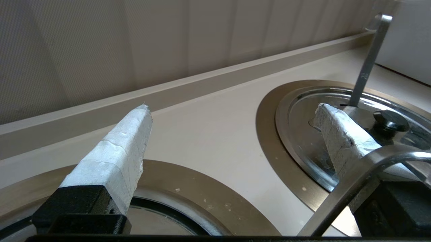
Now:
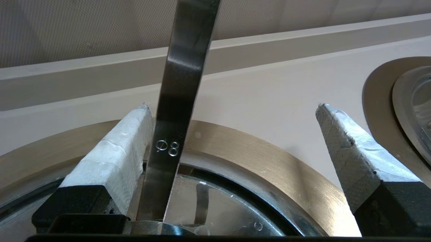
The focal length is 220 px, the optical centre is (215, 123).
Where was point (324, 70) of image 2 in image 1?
[227, 102]
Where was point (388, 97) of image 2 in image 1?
[273, 116]
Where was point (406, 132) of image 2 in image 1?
[282, 140]
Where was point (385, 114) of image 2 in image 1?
[269, 129]
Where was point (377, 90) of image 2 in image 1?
[265, 112]
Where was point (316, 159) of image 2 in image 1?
[217, 173]
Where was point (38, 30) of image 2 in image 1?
out of view
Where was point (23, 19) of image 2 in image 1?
out of view
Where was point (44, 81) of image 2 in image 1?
out of view
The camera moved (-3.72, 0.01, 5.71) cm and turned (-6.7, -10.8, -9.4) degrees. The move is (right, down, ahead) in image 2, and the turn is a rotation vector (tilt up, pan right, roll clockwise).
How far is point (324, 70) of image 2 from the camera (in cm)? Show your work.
Match in image 1: (227, 102)
Lens distortion: small
Corrected for the turn = (227, 102) rotated by (6.7, 10.8, 9.4) degrees = (276, 80)
Shift in x = 276 − 324 = -48 px
Pixels from centre = 276 − 215 = 61 px
Depth = (focal length × move right − pixels from centre × move ahead) ÷ shift = (220 × (-3.72) − 61 × 5.71) ÷ (-48) = (-818.4 − 348.31) ÷ (-48) = -1166.71 ÷ (-48) = 24.3 cm
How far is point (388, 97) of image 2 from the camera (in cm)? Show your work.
Match in image 1: (273, 116)
Lens distortion: small
Corrected for the turn = (273, 116) rotated by (6.7, 10.8, 9.4) degrees = (323, 103)
Shift in x = 323 − 388 = -65 px
Pixels from centre = 323 − 215 = 108 px
Depth = (focal length × move right − pixels from centre × move ahead) ÷ shift = (220 × (-3.72) − 108 × 5.71) ÷ (-65) = (-818.4 − 616.68) ÷ (-65) = -1435.08 ÷ (-65) = 22.1 cm
